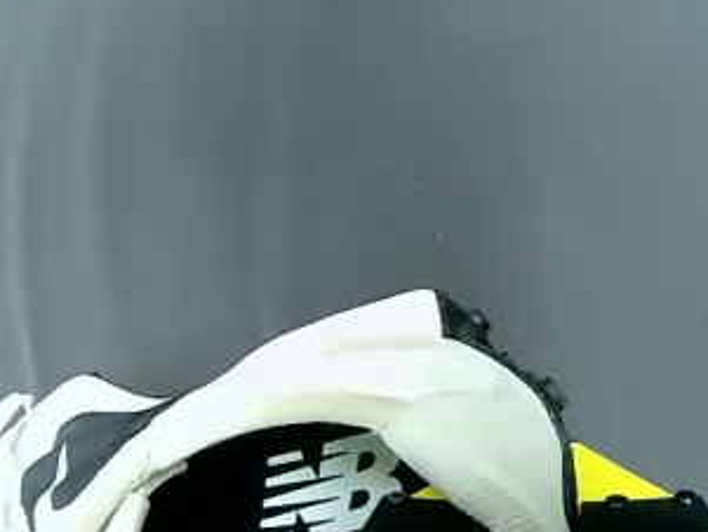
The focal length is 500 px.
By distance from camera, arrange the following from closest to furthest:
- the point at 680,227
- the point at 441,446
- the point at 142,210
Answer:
the point at 441,446, the point at 680,227, the point at 142,210

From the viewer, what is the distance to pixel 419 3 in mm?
248

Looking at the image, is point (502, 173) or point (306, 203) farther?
point (306, 203)

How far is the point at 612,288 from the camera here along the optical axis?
234mm

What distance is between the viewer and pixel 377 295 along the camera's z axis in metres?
0.260

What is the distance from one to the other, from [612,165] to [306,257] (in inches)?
6.72

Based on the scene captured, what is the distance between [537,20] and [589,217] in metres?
0.115

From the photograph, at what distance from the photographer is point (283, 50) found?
266 millimetres

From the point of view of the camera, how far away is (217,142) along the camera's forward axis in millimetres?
276

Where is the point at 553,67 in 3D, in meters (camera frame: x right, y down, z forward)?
(0.100, -0.108, 0.234)

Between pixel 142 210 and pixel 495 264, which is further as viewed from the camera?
pixel 142 210

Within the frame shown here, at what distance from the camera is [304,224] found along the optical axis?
0.874ft

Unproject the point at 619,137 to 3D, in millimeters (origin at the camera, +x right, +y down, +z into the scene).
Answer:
(137, -70, 229)

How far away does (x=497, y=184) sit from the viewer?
0.244m

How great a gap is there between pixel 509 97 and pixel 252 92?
0.144 metres

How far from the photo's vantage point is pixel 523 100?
239 mm

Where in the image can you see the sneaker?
(264, 500)

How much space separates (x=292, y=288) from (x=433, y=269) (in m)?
0.078
